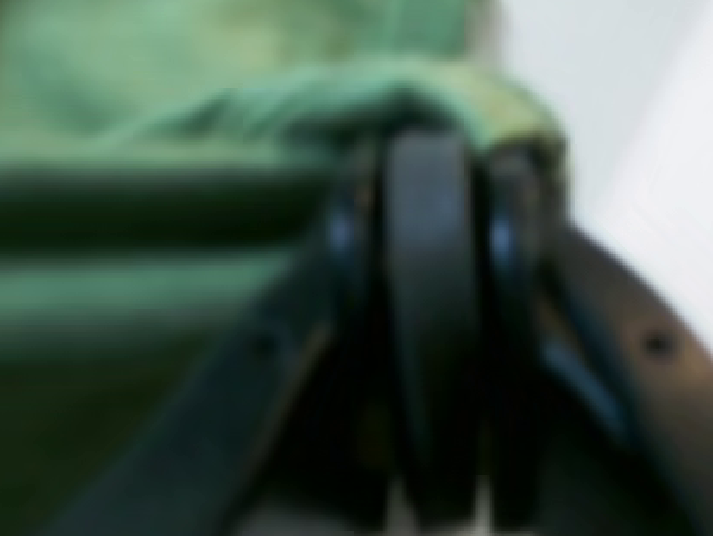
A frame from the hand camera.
3D dist point (651, 360) to point (694, 308) (centimetres): 22.3
shallower of point (694, 308) and point (651, 360): point (651, 360)
camera-to-point (708, 153) distance (centimetres): 30.1
range to point (667, 357) (centimetres): 7.9
estimated 3D distance, point (643, 424) to point (183, 509) (centimetres): 3.4
camera depth of point (643, 424) (centimetres): 7.1
estimated 3D distance, point (636, 332) to point (708, 153) (centimetres): 24.1
point (183, 509) z distance from camera (centimetres): 6.7
